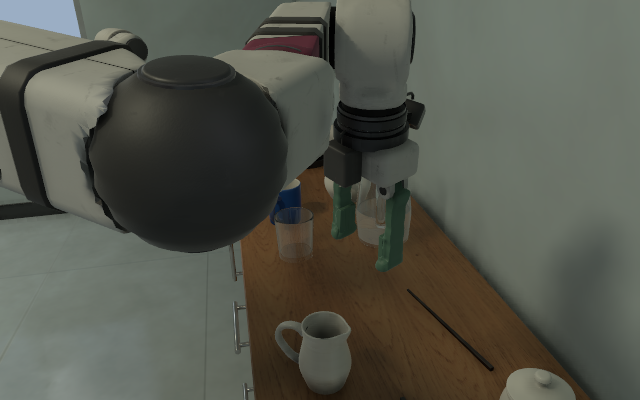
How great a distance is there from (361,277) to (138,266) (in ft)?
6.391

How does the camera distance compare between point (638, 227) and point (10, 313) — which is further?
point (10, 313)

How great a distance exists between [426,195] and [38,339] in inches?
69.90

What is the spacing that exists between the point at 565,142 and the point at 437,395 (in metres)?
0.394

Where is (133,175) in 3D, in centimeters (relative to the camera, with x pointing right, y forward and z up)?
(-7.1, 19.6, 0.9)

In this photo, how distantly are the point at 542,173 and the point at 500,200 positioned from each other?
0.141m

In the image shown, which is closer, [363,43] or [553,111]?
[363,43]

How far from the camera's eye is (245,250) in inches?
43.27

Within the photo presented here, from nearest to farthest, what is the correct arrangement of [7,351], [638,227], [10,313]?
[638,227] → [7,351] → [10,313]

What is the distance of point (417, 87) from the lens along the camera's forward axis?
124.9cm

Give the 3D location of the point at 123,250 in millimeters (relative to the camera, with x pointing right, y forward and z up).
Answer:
(-1072, 2800, -276)

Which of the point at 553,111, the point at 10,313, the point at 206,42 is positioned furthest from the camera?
the point at 206,42

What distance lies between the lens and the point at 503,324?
2.775 ft

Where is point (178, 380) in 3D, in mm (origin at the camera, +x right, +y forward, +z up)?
(-521, 1890, -665)

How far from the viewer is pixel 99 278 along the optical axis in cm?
254.8

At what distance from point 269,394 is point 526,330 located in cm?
42.4

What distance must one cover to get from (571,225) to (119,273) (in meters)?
2.333

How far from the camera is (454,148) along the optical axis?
3.533 ft

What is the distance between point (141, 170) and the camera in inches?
7.70

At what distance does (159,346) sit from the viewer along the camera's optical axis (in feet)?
6.781

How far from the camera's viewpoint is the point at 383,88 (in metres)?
0.427

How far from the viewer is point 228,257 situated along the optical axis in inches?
106.01

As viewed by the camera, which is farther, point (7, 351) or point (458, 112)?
point (7, 351)
